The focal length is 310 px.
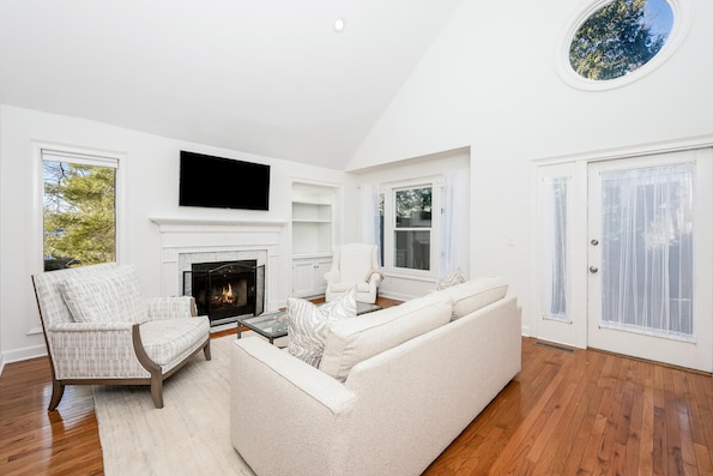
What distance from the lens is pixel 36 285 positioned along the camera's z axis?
7.12 feet

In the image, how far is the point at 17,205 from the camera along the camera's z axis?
9.88ft

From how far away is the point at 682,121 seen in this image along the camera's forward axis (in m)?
2.65

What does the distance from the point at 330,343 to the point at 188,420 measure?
4.57 ft

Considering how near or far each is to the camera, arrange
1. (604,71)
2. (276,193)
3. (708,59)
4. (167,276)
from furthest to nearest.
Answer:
(276,193) → (167,276) → (604,71) → (708,59)

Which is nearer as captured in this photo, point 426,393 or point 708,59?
point 426,393

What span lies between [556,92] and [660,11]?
98cm

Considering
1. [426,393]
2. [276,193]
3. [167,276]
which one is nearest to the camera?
[426,393]

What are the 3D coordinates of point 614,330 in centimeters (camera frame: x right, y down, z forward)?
(257, 92, 310)

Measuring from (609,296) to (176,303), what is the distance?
420 centimetres

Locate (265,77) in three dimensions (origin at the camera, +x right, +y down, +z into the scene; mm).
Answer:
(-1057, -1877, 3649)

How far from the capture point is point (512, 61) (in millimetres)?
3616

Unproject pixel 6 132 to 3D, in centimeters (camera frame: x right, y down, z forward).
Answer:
(-324, -98, 296)

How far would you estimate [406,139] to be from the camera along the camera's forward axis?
4.77 meters

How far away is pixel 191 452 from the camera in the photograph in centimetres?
177

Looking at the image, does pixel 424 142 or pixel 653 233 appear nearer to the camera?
pixel 653 233

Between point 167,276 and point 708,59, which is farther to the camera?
point 167,276

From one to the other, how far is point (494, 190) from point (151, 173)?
414cm

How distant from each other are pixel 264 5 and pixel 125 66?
1443 mm

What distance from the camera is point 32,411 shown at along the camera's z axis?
7.17 ft

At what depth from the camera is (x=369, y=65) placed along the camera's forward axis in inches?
162

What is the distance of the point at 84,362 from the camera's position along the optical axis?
220cm

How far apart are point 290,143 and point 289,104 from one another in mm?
717
